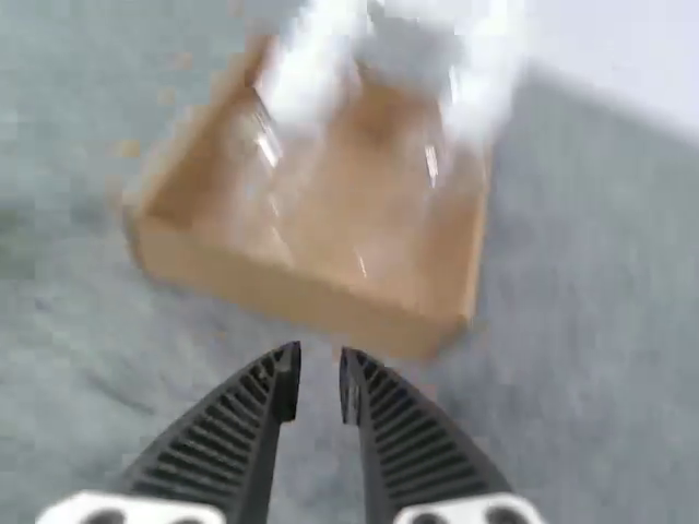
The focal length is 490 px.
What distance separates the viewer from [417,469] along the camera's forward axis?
0.087 meters

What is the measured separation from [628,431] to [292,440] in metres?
0.170

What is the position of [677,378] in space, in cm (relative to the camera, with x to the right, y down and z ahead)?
(17.7, 6.4, 27.4)

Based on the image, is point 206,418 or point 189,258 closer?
point 206,418

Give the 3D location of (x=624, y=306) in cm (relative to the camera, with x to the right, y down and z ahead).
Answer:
(15.7, 2.5, 29.2)

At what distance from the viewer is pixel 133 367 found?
21.9 cm

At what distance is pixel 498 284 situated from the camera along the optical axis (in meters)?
0.281

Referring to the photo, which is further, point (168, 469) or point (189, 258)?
point (189, 258)

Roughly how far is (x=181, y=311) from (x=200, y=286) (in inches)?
0.57

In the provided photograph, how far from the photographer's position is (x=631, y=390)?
26.4cm

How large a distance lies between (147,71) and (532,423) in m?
0.307

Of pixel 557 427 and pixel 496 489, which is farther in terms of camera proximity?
pixel 557 427

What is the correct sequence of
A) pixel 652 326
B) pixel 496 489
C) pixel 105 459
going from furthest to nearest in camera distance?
pixel 652 326, pixel 105 459, pixel 496 489

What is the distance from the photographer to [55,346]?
0.216 meters

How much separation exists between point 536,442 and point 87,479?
0.196 metres

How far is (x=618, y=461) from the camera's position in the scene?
242 millimetres

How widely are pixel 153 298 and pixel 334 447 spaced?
0.111 metres

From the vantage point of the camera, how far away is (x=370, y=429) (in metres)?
0.099

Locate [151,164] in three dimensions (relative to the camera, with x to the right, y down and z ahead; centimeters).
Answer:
(-11.6, -5.5, 27.7)

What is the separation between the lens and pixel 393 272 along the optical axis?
0.285 metres

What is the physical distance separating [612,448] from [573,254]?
11.4 cm

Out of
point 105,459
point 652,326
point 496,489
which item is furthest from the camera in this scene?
point 652,326

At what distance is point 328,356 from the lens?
239 millimetres
